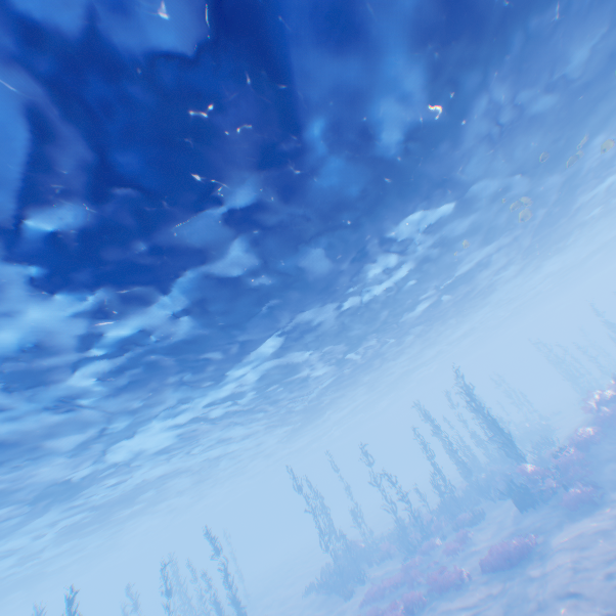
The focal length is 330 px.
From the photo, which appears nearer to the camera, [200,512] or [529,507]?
[529,507]

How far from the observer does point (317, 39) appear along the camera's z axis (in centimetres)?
589

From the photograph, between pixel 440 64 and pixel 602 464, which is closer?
pixel 440 64

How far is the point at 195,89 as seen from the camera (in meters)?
5.63

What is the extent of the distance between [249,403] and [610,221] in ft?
115

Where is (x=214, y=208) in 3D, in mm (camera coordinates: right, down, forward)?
(-2184, -2328, 7741)

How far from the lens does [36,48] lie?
4392mm

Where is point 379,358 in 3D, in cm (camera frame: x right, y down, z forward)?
(644, 459, 2935)

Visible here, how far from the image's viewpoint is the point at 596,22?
874 cm

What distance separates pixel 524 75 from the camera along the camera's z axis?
9071mm

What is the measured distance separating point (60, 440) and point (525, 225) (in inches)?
1010

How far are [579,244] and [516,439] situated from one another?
63.9 feet

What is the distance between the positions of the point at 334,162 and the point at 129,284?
6051mm

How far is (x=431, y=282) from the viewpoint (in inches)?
764

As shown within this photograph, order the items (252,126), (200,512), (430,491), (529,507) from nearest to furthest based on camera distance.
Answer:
(252,126) < (529,507) < (430,491) < (200,512)

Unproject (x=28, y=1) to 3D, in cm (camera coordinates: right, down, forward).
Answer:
(-336, -368, 406)

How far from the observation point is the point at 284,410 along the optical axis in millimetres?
28204

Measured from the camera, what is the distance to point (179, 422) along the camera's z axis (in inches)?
712

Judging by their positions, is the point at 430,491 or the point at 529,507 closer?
the point at 529,507

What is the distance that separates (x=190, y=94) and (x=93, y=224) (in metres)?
3.20

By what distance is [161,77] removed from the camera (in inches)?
207

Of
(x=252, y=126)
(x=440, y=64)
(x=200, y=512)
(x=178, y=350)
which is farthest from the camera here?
(x=200, y=512)

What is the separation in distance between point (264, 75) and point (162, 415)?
1542 cm
